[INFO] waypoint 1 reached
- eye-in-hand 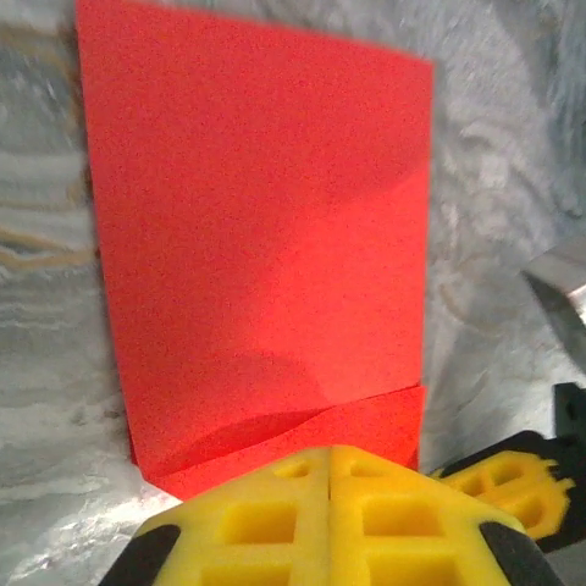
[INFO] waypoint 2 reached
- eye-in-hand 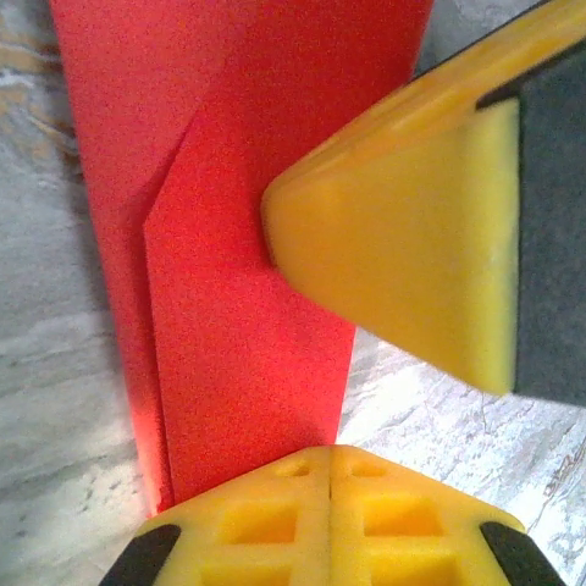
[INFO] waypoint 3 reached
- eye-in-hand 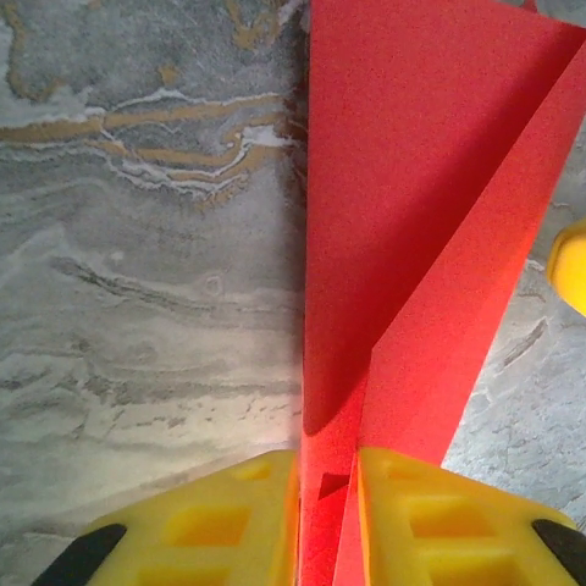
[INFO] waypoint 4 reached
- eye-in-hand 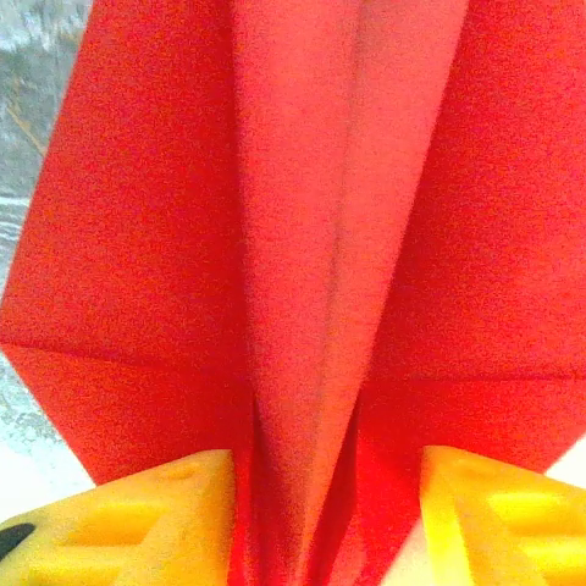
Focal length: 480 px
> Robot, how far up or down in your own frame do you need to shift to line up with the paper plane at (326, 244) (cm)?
Up by 4.2 cm
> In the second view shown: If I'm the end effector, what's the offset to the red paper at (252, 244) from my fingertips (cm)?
Left by 1.1 cm / up by 4.7 cm / back by 0.0 cm
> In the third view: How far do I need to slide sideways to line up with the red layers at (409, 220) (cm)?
Right by 1.9 cm
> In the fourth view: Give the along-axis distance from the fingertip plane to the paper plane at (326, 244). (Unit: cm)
1.4 cm
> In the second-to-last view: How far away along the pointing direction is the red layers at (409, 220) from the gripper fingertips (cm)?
3.6 cm
